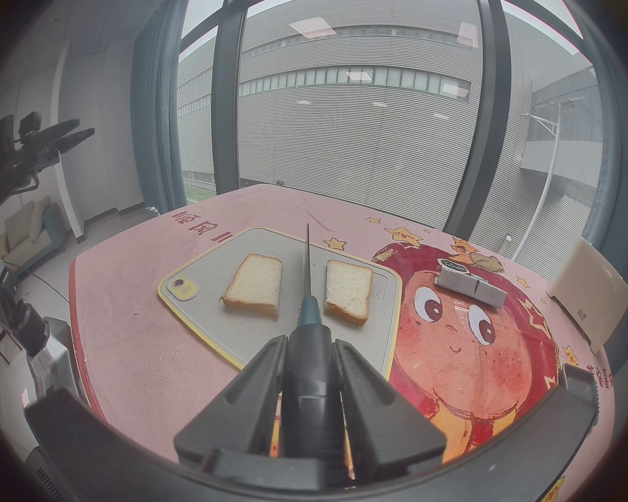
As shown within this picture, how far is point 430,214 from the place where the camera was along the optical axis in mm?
757

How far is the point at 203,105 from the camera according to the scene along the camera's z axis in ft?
3.513

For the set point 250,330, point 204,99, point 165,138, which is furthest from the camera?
point 165,138

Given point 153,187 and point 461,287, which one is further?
point 153,187

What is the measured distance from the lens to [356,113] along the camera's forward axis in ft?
2.313

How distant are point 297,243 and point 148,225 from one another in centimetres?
33.0

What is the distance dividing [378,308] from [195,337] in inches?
7.33

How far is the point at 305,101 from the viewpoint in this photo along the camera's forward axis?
2.540ft

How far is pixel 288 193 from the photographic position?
0.519m

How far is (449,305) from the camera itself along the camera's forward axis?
7.80 inches

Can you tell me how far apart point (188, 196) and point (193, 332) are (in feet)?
6.926

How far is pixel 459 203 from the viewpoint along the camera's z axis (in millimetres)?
604

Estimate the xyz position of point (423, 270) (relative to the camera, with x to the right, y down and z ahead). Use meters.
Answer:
(0.174, 0.032, 0.258)

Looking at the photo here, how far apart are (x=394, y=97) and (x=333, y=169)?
46.5 cm

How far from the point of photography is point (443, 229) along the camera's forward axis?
0.731 meters

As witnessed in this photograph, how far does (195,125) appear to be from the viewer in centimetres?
120.9

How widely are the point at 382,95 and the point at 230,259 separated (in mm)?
900

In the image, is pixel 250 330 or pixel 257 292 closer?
pixel 250 330

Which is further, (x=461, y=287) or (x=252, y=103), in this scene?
(x=252, y=103)

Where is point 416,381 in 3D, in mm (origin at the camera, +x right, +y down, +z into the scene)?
(89, 113, 121)

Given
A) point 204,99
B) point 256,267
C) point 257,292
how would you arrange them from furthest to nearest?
1. point 204,99
2. point 256,267
3. point 257,292

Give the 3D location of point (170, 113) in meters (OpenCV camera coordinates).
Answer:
(-1.253, -1.210, 1.051)

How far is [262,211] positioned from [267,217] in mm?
35
